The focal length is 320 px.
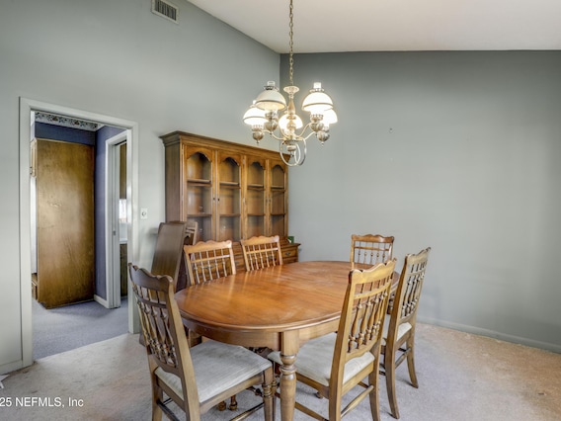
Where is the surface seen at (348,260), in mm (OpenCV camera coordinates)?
(871, 639, 4130)

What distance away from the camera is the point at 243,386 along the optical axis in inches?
63.6

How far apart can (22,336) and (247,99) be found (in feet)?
11.0

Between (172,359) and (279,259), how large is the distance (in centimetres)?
171

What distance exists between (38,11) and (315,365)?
3.32 metres

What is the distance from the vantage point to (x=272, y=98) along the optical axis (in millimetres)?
2089

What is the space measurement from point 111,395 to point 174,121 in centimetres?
255

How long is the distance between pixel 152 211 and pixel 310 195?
2.01 metres

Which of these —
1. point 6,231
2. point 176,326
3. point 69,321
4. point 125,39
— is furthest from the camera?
point 69,321

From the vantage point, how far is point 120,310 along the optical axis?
4.06 metres

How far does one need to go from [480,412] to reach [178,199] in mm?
2933

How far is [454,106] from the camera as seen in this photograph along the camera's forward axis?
338 centimetres

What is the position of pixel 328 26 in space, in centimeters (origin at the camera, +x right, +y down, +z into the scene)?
(51, -195, 341)

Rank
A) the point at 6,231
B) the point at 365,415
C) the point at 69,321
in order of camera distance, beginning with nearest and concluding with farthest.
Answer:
1. the point at 365,415
2. the point at 6,231
3. the point at 69,321

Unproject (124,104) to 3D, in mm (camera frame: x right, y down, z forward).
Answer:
(-1472, -1008, 3137)

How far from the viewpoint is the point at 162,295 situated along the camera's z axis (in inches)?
55.1

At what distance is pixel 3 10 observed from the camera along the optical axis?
2.51m

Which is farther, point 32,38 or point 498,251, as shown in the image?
point 498,251

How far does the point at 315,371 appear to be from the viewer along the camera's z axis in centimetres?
164

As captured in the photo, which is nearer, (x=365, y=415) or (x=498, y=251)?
(x=365, y=415)

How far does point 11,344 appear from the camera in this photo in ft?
8.51

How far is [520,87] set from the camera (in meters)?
3.04

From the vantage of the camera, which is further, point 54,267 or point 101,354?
point 54,267
